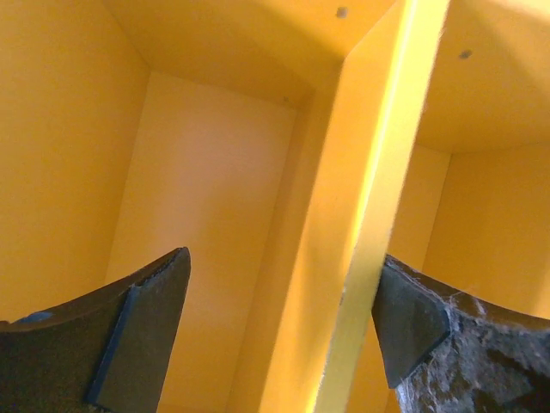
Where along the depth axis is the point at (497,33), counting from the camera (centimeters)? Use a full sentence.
Judging by eye, the point at (497,33) is 13.7 cm from the camera.

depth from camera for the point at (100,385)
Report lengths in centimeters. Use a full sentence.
Measured from the camera, the point at (100,385) is 7.4 cm away.

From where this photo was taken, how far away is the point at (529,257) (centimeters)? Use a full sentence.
In this image, the depth of the point at (529,257) is roughly 24.3 cm.

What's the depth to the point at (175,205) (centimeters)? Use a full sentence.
The z-distance from the camera to the point at (175,205) is 30.5 cm.

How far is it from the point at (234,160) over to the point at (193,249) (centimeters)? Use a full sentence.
Measured point to point, the point at (234,160) and the point at (193,249) are 9.0 cm apart.

